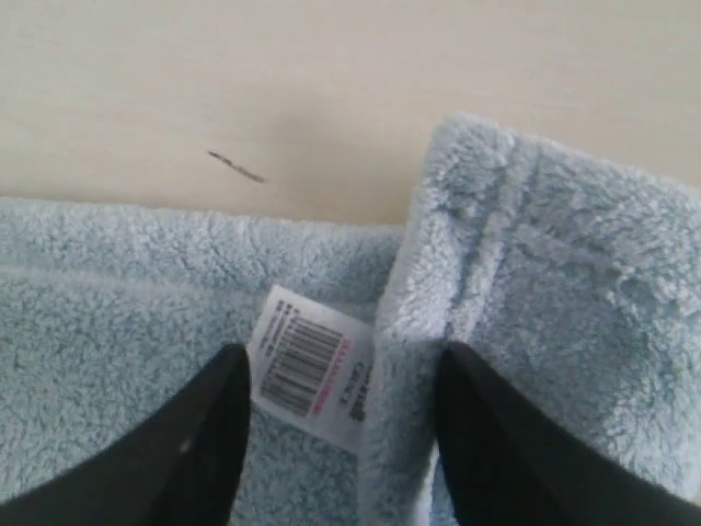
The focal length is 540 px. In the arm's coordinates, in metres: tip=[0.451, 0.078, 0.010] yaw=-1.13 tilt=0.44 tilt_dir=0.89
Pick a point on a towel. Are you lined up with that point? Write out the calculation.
Towel: at (110, 329)
Spot straight below the gripper: (351, 378)
Error right in the image ≈ -0.063 m
Error up in the image ≈ 0.009 m
Image right, in the arm's axes = (cos(yaw), sin(yaw)) = (cos(-1.13), sin(-1.13)) = (0.427, -0.904)
Image up, in the arm's axes = (-sin(yaw), cos(yaw)) = (0.904, 0.427)
Move = error right · image right + error up · image up = -0.063 · (0.427, -0.904) + 0.009 · (0.904, 0.427) = (-0.019, 0.061) m
Goal = tip + move = (0.451, 0.078) + (-0.019, 0.061) = (0.432, 0.139) m
Length of the move = √((-0.019)² + 0.061²) = 0.064 m
Lined up (within 0.02 m)? 0.064 ≥ 0.02, so no
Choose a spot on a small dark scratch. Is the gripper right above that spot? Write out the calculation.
Small dark scratch: at (236, 168)
Spot straight below the gripper: (351, 378)
Error right in the image ≈ -0.034 m
Error up in the image ≈ 0.052 m
Image right, in the arm's axes = (cos(yaw), sin(yaw)) = (cos(-1.13), sin(-1.13)) = (0.427, -0.904)
Image up, in the arm's axes = (-sin(yaw), cos(yaw)) = (0.904, 0.427)
Move = error right · image right + error up · image up = -0.034 · (0.427, -0.904) + 0.052 · (0.904, 0.427) = (0.032, 0.053) m
Goal = tip + move = (0.451, 0.078) + (0.032, 0.053) = (0.483, 0.131) m
Length of the move = √(0.032² + 0.053²) = 0.062 m
Lined up (within 0.02 m)? 0.062 ≥ 0.02, so no
